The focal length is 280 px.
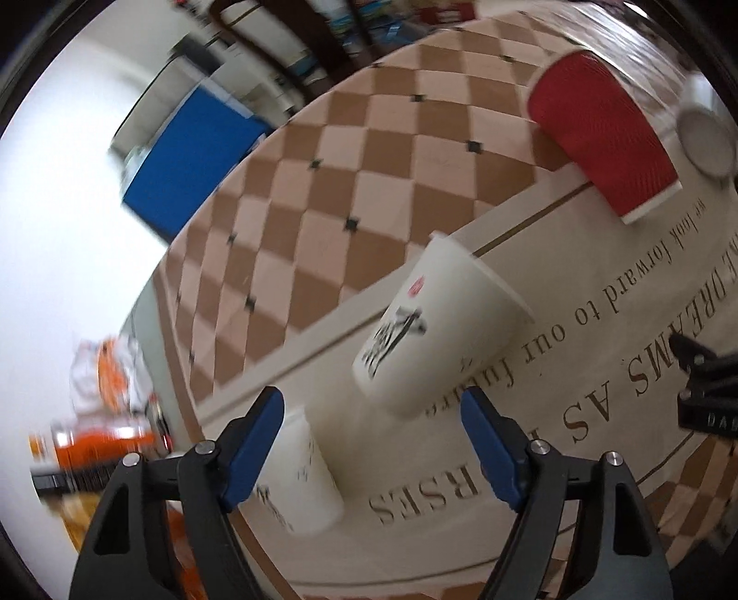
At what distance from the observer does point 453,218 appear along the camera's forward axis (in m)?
0.191

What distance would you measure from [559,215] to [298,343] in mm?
228

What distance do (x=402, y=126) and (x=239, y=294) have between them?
22.3 centimetres

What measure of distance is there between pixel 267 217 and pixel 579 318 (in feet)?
0.924

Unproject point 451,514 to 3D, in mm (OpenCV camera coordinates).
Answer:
(61, 153, 168)

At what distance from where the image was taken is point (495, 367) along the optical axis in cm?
17.2

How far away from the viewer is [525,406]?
0.528 feet

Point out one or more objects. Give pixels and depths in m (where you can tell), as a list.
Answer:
- blue box (185,166): 0.638 m
- red cup (600,134)

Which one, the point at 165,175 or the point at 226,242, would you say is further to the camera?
the point at 165,175

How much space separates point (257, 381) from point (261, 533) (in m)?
0.187

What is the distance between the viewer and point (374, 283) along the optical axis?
209 millimetres

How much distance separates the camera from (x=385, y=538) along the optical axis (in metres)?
0.183

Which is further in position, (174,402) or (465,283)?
(174,402)

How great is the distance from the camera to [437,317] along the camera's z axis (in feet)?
0.414

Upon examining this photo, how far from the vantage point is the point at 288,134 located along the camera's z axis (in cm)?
26.2

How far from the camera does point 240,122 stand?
2.143ft

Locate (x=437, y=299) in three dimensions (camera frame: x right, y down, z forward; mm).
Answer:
(30, -6, 125)

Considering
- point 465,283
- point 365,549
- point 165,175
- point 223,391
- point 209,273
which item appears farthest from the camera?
point 165,175
